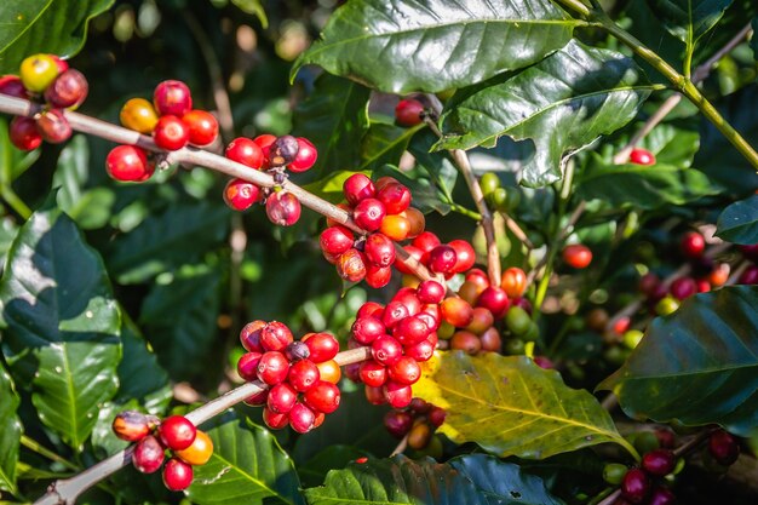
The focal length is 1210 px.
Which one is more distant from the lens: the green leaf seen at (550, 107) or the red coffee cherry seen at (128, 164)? The green leaf.
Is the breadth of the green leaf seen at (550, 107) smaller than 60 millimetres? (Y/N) Y.
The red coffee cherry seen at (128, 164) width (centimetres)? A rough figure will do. ~1 centimetre.
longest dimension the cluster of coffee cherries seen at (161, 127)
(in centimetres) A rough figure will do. ~3 centimetres.
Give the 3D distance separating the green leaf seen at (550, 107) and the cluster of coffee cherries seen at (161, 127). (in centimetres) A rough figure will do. ~15 centimetres.
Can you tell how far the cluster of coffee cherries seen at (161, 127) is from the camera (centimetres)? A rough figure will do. ~38 centimetres.
